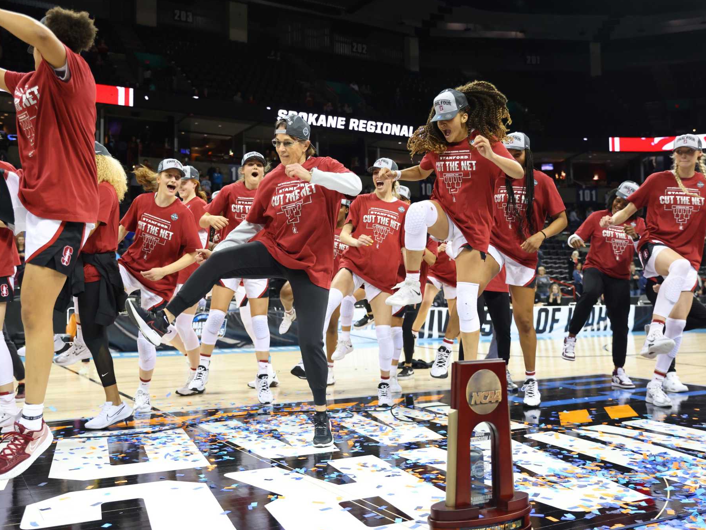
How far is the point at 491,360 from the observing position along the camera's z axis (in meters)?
2.10

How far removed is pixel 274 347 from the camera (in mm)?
10312

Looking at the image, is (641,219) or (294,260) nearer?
(294,260)

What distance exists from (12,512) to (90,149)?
1.55 metres

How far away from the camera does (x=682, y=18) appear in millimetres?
27884

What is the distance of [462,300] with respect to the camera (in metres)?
4.00

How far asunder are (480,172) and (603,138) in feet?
76.6

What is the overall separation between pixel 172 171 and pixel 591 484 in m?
3.65

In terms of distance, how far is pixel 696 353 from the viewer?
8.84 m

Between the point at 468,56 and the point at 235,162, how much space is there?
12.9 metres

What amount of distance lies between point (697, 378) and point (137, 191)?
14005mm

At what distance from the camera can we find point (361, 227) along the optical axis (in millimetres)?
5584

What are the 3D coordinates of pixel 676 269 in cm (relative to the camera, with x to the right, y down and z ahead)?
(245, 3, 475)

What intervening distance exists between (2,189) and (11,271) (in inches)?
56.6

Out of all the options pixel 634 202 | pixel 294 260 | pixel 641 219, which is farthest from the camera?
pixel 641 219

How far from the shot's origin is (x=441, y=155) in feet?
13.3

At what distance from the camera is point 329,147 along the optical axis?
24.2 meters

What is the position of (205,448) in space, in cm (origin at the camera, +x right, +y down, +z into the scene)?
(-78, 97, 325)

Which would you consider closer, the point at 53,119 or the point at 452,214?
the point at 53,119

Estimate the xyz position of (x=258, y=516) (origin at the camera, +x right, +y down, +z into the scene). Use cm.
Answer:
(-34, 92, 224)

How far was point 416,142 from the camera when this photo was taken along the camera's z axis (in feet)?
13.9

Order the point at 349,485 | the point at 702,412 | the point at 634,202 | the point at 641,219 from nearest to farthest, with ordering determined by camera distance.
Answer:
the point at 349,485 < the point at 702,412 < the point at 634,202 < the point at 641,219

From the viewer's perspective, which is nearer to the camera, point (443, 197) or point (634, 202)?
point (443, 197)
